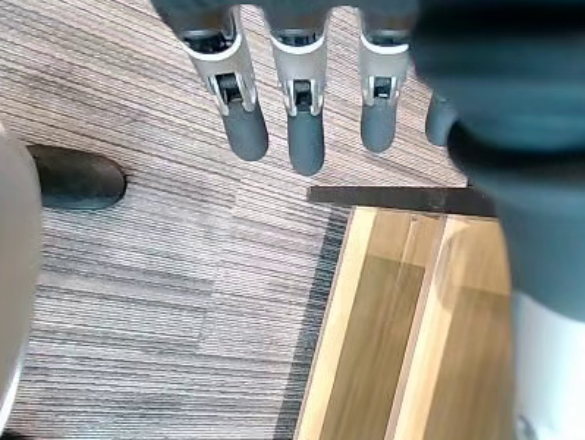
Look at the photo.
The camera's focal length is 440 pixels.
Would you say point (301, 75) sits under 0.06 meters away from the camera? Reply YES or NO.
NO

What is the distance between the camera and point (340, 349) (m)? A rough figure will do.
Close to 0.54 meters.

